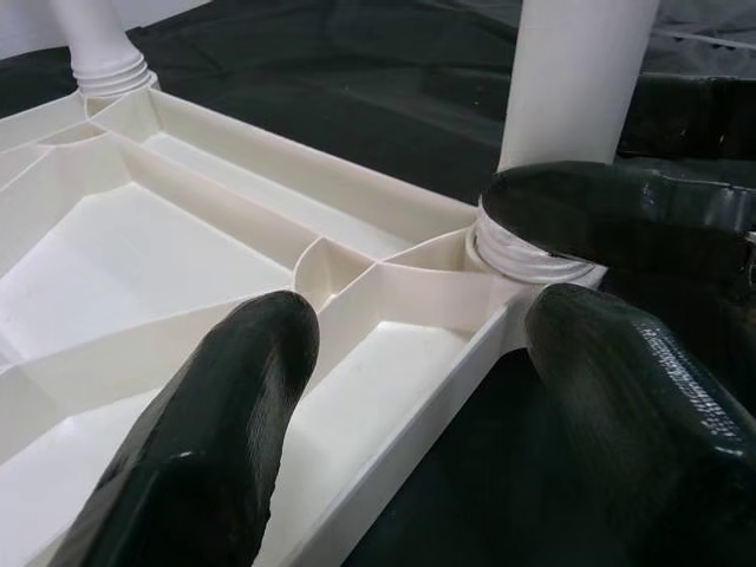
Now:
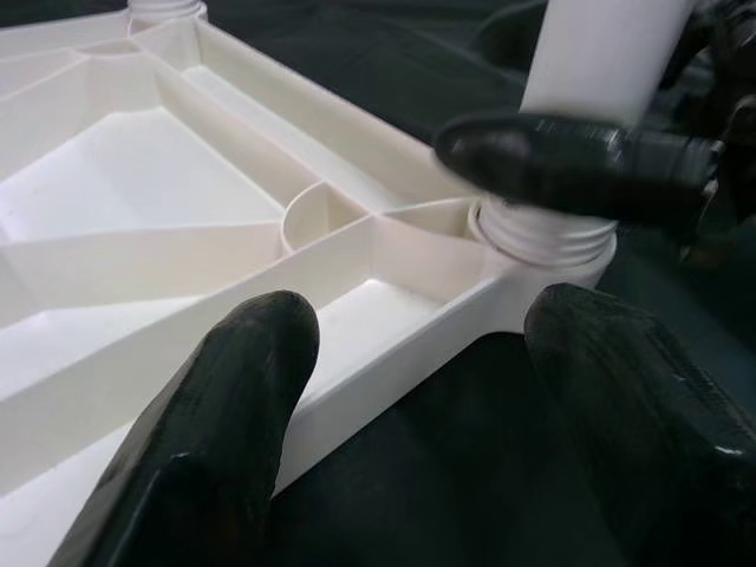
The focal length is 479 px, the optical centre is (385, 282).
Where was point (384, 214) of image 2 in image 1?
[388, 260]
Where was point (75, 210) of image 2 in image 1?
[73, 306]
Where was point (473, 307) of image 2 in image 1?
[492, 337]
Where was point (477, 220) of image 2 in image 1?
[476, 249]
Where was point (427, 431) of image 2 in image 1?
[471, 463]
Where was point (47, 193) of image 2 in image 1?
[40, 292]
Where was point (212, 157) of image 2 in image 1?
[197, 226]
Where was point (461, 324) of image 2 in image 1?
[484, 354]
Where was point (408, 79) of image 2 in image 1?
[368, 115]
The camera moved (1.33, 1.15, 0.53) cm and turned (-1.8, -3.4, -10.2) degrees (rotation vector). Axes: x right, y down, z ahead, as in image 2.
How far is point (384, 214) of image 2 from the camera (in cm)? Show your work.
Same point in image 1: (388, 260)
Lens distortion: small
Corrected for the turn = (388, 260) rotated by (1.8, 3.4, 10.2) degrees = (422, 248)
Parallax in x = 422 - 384 = 38 px
Pixels from centre = 422 - 385 = 37 px
Depth = (focal length * move right - pixels from centre * move ahead) / parallax = (479 * 1.33 - 37 * 0.53) / 38 = (637.07 - 19.61) / 38 = 617.46 / 38 = 16.2 cm
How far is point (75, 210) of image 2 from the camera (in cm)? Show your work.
Same point in image 1: (73, 306)
Lens distortion: small
Corrected for the turn = (73, 306) rotated by (1.8, 3.4, 10.2) degrees = (114, 239)
Parallax in x = 114 - 75 = 39 px
Pixels from centre = 114 - 385 = -271 px
Depth = (focal length * move right - pixels from centre * move ahead) / parallax = (479 * 1.33 - (-271) * 0.53) / 39 = (637.07 - (-143.63)) / 39 = 780.7 / 39 = 20.0 cm
